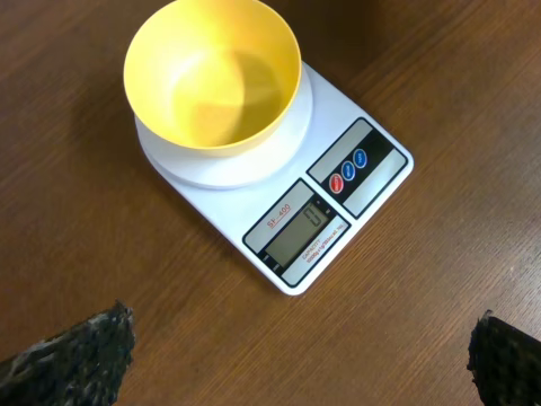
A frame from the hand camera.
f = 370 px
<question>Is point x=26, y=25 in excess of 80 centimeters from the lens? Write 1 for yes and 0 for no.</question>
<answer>0</answer>
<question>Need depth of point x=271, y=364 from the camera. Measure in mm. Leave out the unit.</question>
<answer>281</answer>
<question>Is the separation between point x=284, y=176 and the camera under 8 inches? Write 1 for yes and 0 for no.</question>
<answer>0</answer>
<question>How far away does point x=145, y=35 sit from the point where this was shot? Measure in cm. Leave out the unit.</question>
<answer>26.4</answer>
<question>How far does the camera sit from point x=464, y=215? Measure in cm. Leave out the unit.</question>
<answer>29.3</answer>
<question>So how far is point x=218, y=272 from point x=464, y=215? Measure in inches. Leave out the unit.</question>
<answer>8.3</answer>
